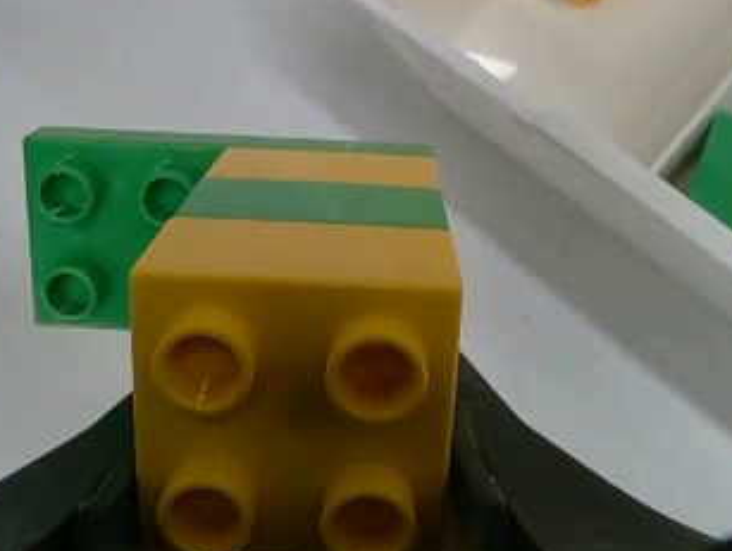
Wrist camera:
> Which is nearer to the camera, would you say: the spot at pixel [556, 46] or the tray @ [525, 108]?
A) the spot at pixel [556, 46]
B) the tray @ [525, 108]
B
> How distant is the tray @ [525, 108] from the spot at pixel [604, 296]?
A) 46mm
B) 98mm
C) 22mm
B
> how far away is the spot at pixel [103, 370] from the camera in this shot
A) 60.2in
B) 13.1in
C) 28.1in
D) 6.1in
B
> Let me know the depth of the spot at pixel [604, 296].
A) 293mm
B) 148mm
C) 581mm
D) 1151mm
A
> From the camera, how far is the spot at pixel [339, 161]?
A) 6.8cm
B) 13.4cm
B
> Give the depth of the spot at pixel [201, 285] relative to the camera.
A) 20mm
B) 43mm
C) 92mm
C
